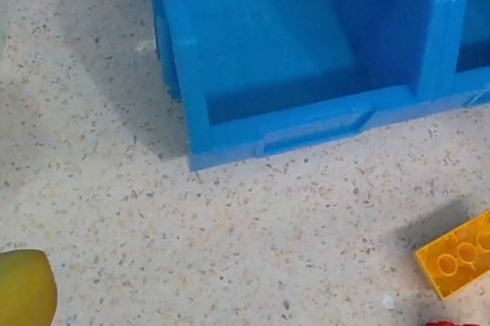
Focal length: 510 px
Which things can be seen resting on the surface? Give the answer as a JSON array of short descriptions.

["blue plastic bin", "yellow-orange toy brick", "rounded yellow-green object", "red object at the bottom edge"]

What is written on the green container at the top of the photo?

The container at the top is blue, not green, and no writing can be seen on it.

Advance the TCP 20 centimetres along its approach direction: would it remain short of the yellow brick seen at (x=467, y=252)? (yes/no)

no

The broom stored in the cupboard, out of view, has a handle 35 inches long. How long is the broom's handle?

35 inches

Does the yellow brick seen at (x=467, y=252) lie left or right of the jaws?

right

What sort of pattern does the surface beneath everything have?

It is pale with many small brown and grey speckles.

